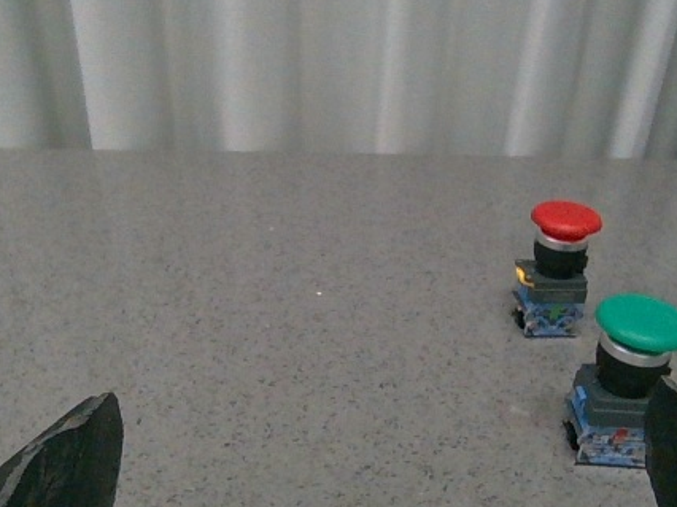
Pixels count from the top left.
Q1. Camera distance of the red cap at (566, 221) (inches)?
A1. 14

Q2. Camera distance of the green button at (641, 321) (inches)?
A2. 11

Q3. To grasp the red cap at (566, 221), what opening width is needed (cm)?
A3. 4

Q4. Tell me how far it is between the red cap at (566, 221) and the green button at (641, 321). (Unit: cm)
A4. 10

